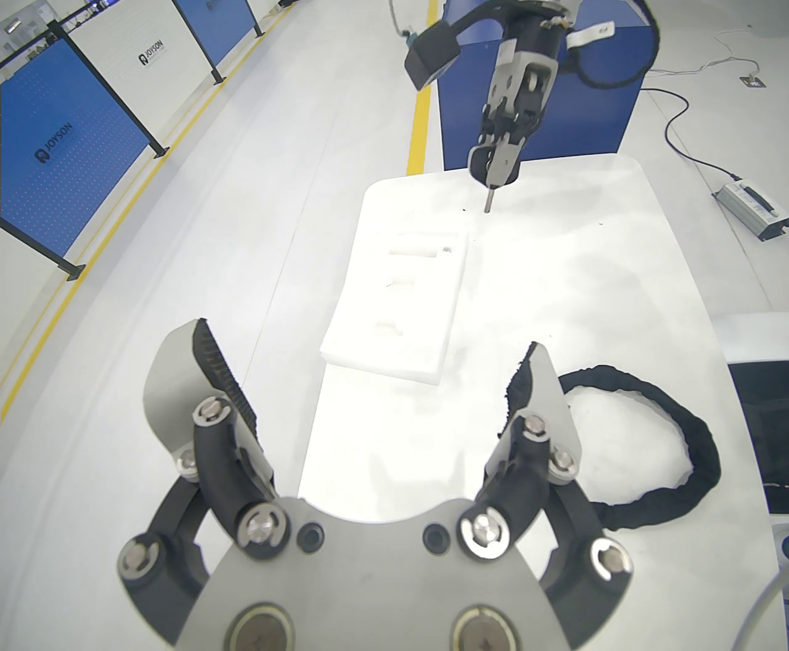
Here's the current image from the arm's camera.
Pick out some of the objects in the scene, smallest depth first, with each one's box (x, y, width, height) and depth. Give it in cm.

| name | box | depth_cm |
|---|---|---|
| black fabric ring | [559, 365, 162, 166] | 30.9 |
| white foam tray | [321, 229, 147, 156] | 50.5 |
| blue box | [438, 0, 214, 170] | 60.8 |
| white partition panel | [71, 0, 139, 138] | 258.2 |
| blue partition panel | [176, 0, 77, 65] | 333.2 |

